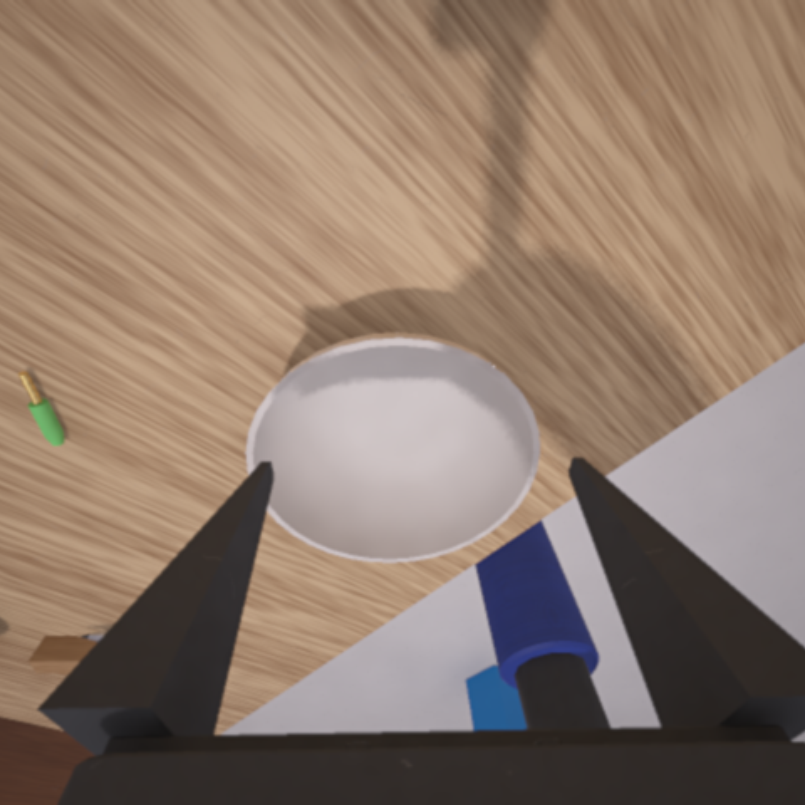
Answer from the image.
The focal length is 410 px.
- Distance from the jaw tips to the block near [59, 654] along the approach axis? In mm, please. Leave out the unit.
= 49
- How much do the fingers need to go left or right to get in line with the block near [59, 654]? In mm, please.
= 280 left
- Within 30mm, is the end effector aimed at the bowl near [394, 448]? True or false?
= False
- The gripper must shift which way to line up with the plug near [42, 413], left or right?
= left
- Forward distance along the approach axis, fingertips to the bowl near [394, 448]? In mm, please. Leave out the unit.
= 74
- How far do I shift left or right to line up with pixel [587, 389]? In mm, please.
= 99 right
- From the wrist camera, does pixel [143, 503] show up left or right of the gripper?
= left
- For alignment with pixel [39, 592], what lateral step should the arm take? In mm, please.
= 278 left
